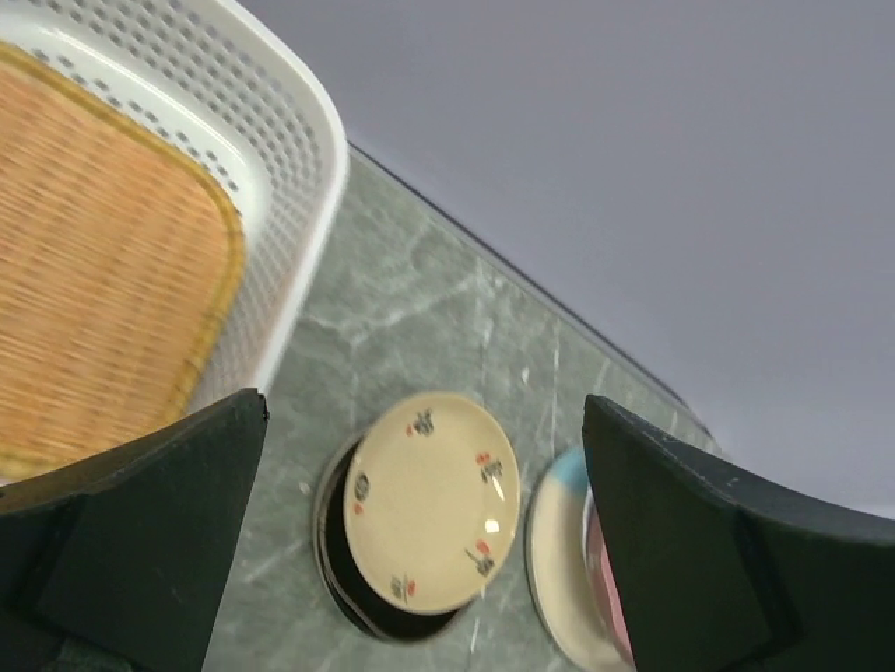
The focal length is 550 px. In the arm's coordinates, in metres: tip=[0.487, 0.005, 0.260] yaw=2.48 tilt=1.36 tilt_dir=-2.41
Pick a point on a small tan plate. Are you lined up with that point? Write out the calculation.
Small tan plate: pixel (434, 475)
Where the gripper would land if lowered vertically: (173, 494)
Gap right in the image ≈ 0.172 m
Gap up in the image ≈ 0.029 m
Image right, in the arm's axes = (cos(yaw), sin(yaw)) = (cos(2.48), sin(2.48)) = (-0.789, 0.614)
Image up, in the arm's axes = (-sin(yaw), cos(yaw)) = (-0.614, -0.789)
Move = gap right × image right + gap up × image up = 0.172 × (-0.789, 0.614) + 0.029 × (-0.614, -0.789) = (-0.154, 0.083) m
Target = tip + move = (0.487, 0.005) + (-0.154, 0.083) = (0.333, 0.088) m
Distance to move = √((-0.154)² + 0.083²) = 0.175 m
Lined up (within 0.02 m)? 0.175 ≥ 0.02, so no
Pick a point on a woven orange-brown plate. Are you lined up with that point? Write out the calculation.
Woven orange-brown plate: pixel (122, 255)
Where the gripper would land if lowered vertically: (173, 494)
Gap right in the image ≈ -0.062 m
Gap up in the image ≈ 0.119 m
Image right, in the arm's axes = (cos(yaw), sin(yaw)) = (cos(2.48), sin(2.48)) = (-0.789, 0.614)
Image up, in the arm's axes = (-sin(yaw), cos(yaw)) = (-0.614, -0.789)
Move = gap right × image right + gap up × image up = -0.062 × (-0.789, 0.614) + 0.119 × (-0.614, -0.789) = (-0.024, -0.132) m
Target = tip + move = (0.487, 0.005) + (-0.024, -0.132) = (0.463, -0.127) m
Distance to move = √((-0.024)² + (-0.132)²) = 0.134 m
Lined up (within 0.02 m)? 0.134 ≥ 0.02, so no
